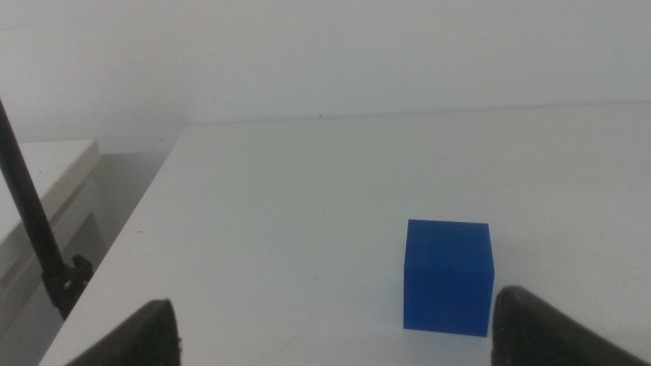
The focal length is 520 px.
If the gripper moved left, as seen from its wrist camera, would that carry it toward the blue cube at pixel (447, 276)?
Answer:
No.
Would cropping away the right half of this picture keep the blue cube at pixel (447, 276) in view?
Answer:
No.
